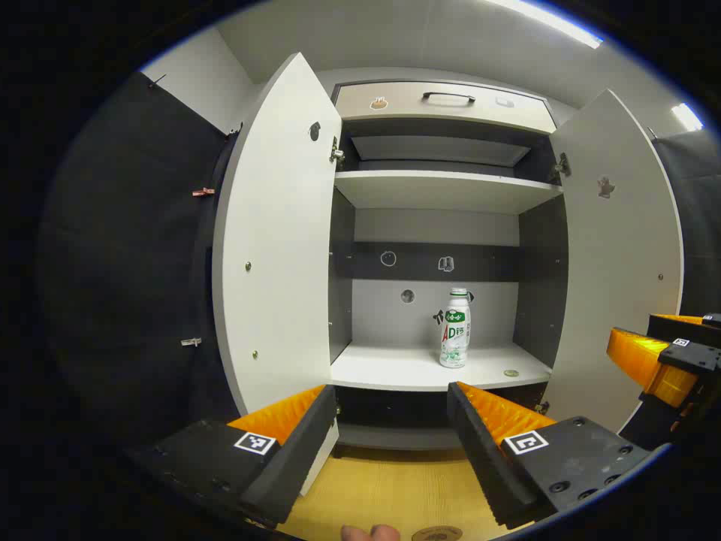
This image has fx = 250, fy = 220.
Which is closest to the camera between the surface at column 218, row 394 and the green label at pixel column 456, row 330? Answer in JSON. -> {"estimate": "green label at pixel column 456, row 330"}
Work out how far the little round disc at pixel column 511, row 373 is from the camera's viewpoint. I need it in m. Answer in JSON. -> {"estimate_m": 0.400}
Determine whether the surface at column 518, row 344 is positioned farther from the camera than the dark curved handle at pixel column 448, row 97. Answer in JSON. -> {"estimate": true}
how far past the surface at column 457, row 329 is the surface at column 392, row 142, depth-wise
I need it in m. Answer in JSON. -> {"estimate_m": 0.079}
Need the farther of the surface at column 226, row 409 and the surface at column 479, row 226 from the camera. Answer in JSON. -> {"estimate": "surface at column 226, row 409"}
